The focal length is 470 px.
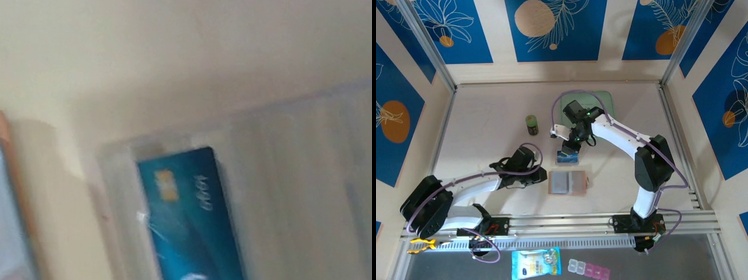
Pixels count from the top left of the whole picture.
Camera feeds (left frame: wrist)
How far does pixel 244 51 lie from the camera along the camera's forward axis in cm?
19.5

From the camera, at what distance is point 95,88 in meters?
0.20

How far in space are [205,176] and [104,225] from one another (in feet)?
0.21

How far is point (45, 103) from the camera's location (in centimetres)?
19.6

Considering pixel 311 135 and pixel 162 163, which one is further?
pixel 311 135

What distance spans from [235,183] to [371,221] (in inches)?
2.13

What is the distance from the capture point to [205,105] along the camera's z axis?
0.20 metres

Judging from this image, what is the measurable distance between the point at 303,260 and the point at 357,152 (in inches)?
1.88

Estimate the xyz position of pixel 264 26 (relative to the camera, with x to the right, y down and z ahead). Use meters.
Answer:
(0.031, -0.045, 0.196)

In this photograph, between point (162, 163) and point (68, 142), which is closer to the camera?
point (162, 163)

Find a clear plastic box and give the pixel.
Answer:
(362, 202)

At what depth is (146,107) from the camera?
0.641ft

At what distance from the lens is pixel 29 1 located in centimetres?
19.6

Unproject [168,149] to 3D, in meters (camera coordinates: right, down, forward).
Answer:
(-0.008, 0.004, 0.195)

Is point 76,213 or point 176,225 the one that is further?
point 76,213

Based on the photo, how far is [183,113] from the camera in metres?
0.20

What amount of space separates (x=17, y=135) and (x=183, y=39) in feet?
0.27

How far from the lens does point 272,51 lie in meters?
0.20
